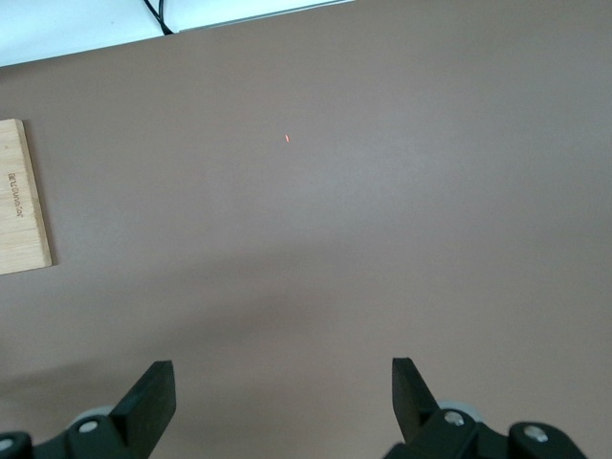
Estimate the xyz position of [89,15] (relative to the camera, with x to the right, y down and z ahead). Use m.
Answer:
(-0.351, -0.345, 0.587)

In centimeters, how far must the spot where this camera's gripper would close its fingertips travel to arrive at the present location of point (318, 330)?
45.5

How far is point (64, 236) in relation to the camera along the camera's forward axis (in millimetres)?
605

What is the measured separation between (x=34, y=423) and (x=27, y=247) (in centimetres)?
29.9

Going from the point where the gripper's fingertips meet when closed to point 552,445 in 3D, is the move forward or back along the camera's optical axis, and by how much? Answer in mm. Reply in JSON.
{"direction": "back", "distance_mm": 73}

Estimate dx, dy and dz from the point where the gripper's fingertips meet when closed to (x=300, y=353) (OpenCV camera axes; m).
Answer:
(-0.002, 0.141, 0.444)

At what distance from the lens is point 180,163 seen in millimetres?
598

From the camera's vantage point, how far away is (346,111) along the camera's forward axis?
23.22 inches

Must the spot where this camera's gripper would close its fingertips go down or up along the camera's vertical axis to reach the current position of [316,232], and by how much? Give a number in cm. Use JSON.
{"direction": "up", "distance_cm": 5.7}

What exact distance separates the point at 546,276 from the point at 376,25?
489 millimetres

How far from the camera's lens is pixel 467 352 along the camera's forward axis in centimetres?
60.4

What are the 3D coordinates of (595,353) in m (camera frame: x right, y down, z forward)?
(0.470, 0.200, 0.600)

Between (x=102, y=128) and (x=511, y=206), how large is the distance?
0.67m

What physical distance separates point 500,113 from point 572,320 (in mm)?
357

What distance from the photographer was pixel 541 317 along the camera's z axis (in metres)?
0.60

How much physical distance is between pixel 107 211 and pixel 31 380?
1.029 feet

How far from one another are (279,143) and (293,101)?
0.231 feet

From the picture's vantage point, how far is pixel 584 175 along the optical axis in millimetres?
588

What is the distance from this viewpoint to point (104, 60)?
593 mm

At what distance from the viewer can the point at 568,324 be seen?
59.9cm

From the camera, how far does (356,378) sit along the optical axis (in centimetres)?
60.8

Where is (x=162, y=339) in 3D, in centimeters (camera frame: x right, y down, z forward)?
(-24.2, 18.1, 61.0)
